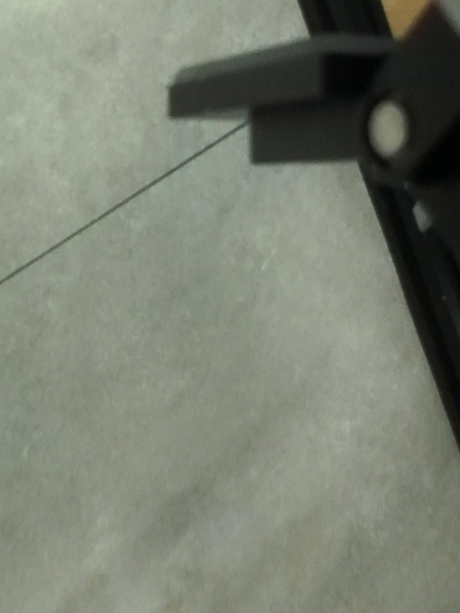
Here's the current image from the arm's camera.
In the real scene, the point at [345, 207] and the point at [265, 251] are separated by 40 millimeters, point to point.
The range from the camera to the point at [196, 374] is 314 millimeters.
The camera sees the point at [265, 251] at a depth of 327 millimeters.
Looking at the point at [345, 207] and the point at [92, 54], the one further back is the point at [345, 207].
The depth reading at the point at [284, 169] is 329 millimeters.
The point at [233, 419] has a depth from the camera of 325 millimeters.
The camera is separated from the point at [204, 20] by 300 millimeters.
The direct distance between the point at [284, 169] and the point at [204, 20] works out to 59 millimeters.
